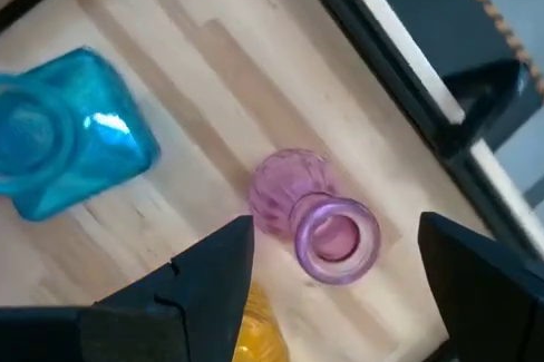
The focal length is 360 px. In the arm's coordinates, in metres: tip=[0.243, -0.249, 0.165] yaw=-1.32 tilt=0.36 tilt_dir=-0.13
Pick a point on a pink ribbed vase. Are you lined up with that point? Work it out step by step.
Pink ribbed vase: at (304, 222)
Going straight down, the gripper lands at: (318, 210)
Error right in the picture ≈ -0.005 m
Error up in the picture ≈ -0.005 m
Picture right, in the arm's axes = (cos(yaw), sin(yaw)) = (cos(-1.32), sin(-1.32)) = (0.248, -0.969)
Picture up, in the arm's axes = (-sin(yaw), cos(yaw)) = (0.969, 0.248)
Move = error right * picture right + error up * picture up = -0.005 * (0.248, -0.969) + (-0.005) * (0.969, 0.248) = (-0.006, 0.004) m
New position = tip + move = (0.243, -0.249) + (-0.006, 0.004) = (0.237, -0.245) m
Distance to move = sqrt((-0.006)^2 + 0.004^2) = 0.007 m
Lined up (within 0.02 m)? 0.007 < 0.02, so yes
